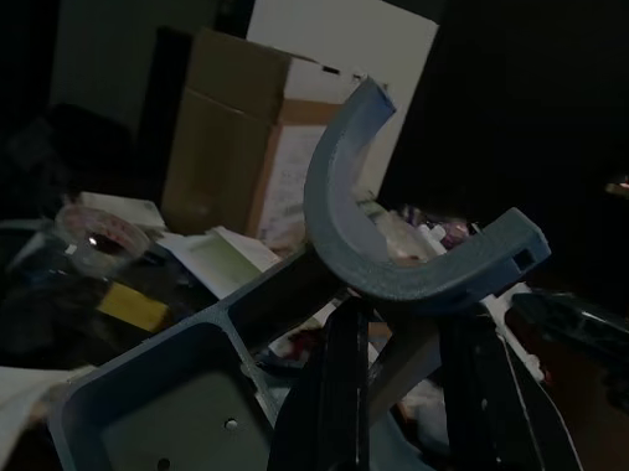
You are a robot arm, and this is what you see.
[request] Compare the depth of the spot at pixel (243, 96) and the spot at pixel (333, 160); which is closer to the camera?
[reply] the spot at pixel (333, 160)
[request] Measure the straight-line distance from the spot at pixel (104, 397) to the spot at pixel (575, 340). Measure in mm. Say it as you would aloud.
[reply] two hundred sixty-one millimetres
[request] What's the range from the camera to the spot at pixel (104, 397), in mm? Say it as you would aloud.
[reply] one hundred twenty-nine millimetres
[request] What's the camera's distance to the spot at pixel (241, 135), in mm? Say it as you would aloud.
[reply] four hundred ninety-four millimetres
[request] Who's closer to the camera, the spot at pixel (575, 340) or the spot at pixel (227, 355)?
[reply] the spot at pixel (227, 355)
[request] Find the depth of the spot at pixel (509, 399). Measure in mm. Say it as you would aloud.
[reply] seventy-two millimetres
